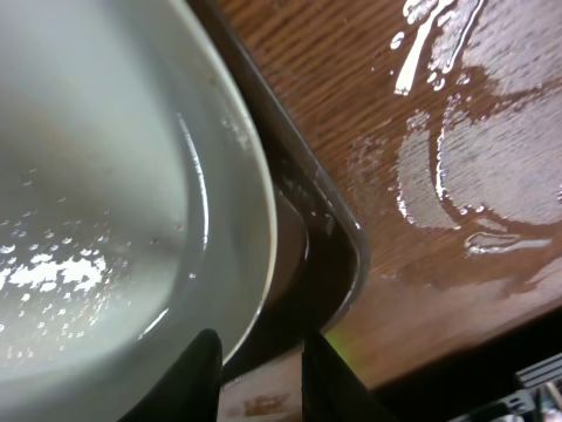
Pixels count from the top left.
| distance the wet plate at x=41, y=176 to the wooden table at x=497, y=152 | 12.8 centimetres |
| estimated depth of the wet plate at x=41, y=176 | 8.2 centimetres |
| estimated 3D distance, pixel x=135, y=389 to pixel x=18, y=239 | 6.8 centimetres |
